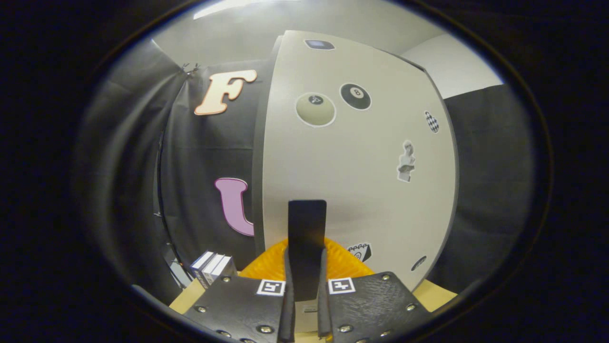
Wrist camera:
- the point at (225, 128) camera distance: 60.0cm
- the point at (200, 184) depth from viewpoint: 58.4cm
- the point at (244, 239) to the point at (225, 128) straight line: 57.9cm
